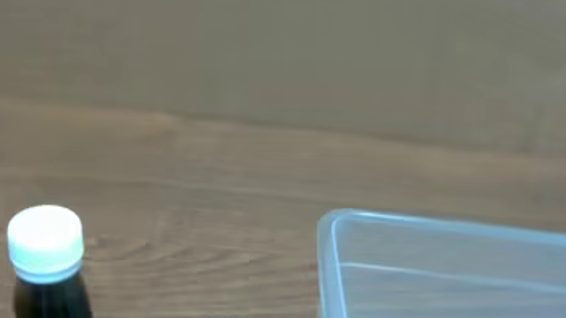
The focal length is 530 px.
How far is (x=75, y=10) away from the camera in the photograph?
1.855ft

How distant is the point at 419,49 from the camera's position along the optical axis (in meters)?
0.61

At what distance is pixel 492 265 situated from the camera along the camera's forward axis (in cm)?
28.2

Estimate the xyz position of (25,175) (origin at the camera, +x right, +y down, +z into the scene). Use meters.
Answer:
(-0.227, 0.014, 0.448)

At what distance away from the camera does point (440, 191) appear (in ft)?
1.76

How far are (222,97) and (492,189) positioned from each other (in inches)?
12.30

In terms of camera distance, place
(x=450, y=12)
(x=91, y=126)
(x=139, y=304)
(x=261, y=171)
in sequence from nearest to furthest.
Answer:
(x=139, y=304)
(x=261, y=171)
(x=91, y=126)
(x=450, y=12)

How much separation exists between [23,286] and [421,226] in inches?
7.62

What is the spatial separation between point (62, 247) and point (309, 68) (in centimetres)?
44.2

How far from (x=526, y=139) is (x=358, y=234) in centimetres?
47.2

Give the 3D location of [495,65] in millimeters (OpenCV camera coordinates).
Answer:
(242, -107, 623)

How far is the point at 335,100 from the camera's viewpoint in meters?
0.63

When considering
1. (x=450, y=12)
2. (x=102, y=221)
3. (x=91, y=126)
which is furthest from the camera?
(x=450, y=12)

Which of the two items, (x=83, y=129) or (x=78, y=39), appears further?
(x=78, y=39)

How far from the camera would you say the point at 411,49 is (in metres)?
0.61

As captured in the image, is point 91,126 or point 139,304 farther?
point 91,126

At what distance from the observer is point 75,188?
442mm

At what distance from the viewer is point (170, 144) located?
541 millimetres

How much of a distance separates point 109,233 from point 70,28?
288mm

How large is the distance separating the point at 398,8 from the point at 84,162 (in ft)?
1.21

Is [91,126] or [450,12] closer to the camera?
[91,126]

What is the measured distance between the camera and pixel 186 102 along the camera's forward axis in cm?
61.8

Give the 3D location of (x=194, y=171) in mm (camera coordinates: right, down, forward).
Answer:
(-84, 13, 496)
